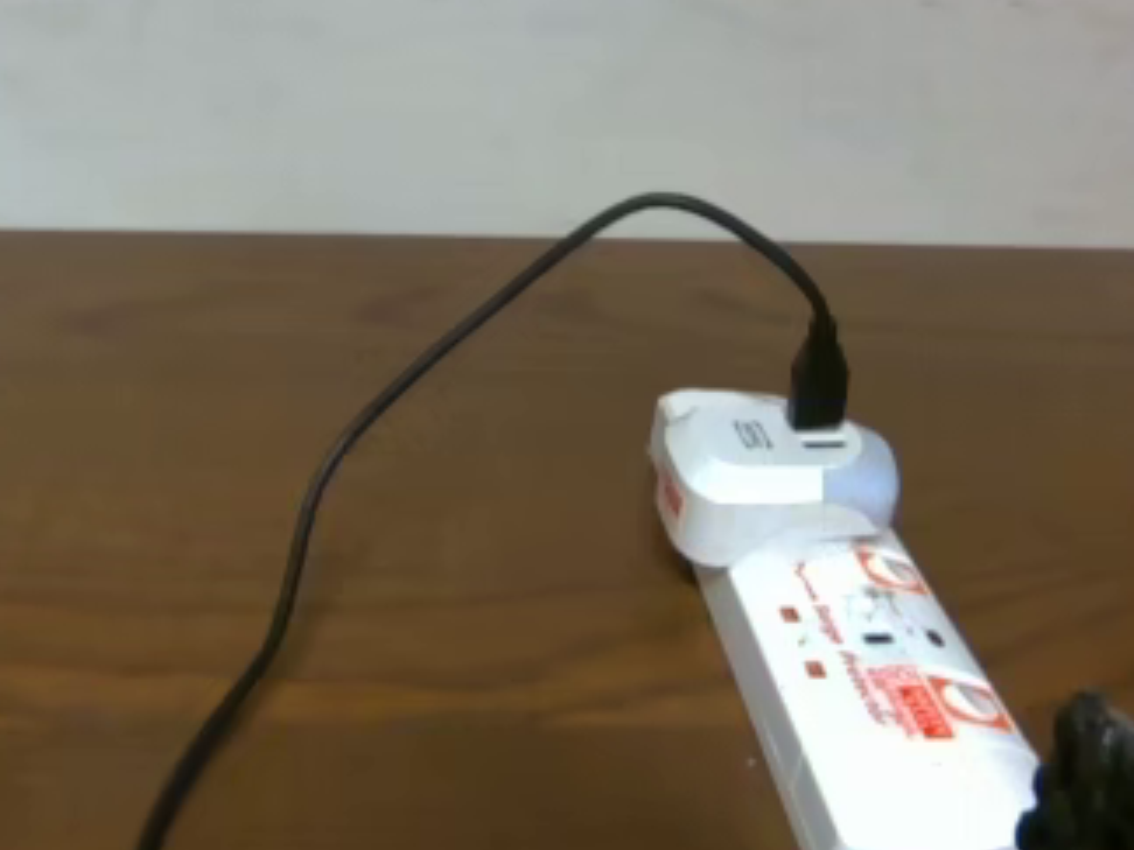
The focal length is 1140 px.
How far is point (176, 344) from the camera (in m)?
0.498
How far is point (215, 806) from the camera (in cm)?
29.0
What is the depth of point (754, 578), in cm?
33.7
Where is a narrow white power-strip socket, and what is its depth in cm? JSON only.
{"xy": [901, 760], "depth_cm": 27.9}
